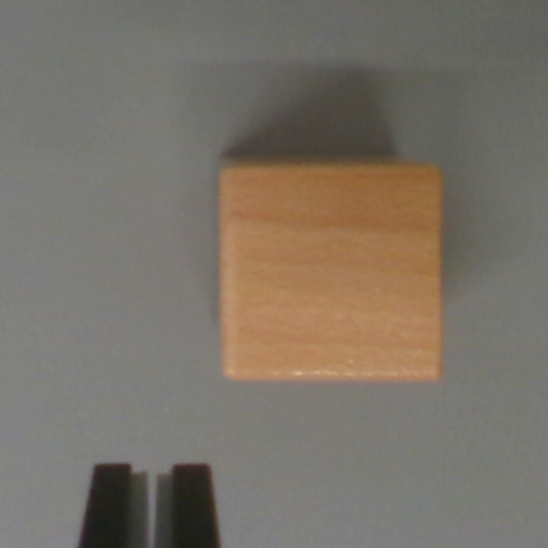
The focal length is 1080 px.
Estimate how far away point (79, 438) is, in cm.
26.6
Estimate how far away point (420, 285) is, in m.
0.22
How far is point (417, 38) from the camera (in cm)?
26.3
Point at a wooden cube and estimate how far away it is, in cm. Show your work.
Location: (328, 244)
Edges: (221, 271), (440, 271)
Span in pixels = 440 - 221 = 219 px
Real span ~ 4.4 cm
Depth = focal length * real span / span in pixels = 1080 * 4.4 / 219 = 21.7 cm
